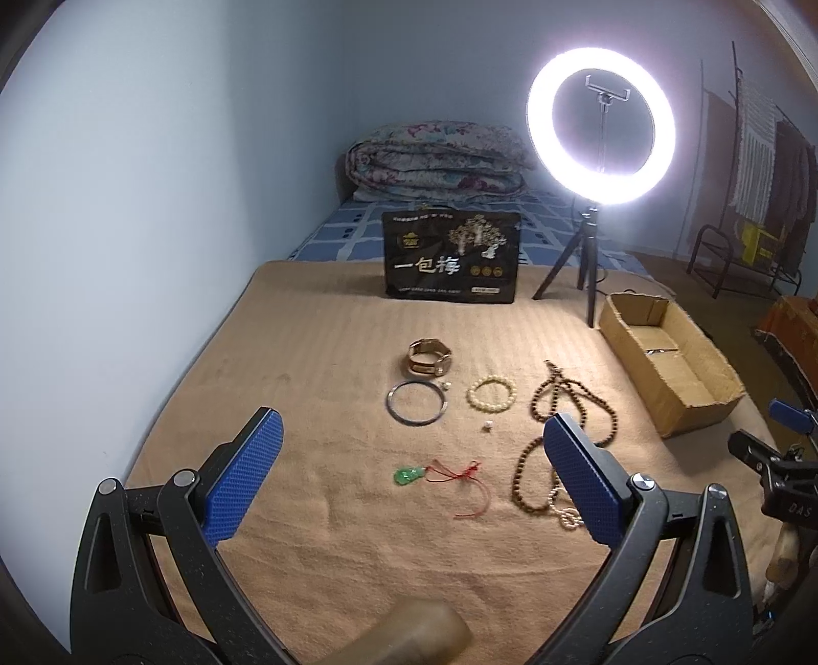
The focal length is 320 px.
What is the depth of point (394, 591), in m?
0.194
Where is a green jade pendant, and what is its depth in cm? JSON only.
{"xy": [407, 474], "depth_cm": 29.2}
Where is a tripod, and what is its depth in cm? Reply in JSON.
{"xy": [586, 234], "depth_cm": 46.9}
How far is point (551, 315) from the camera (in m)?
0.521
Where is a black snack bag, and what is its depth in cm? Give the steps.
Location: (438, 255)
Edge pixels: (384, 251), (518, 259)
Size in the image = √((518 - 384)² + (259 - 251)²) = 134 px
True size ≈ 23.1 cm
Depth = focal length · true size / size in the image = 320 · 23.1 / 134 = 55.2 cm
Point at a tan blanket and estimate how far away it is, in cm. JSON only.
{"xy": [331, 541], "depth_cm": 23.1}
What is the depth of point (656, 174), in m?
0.357
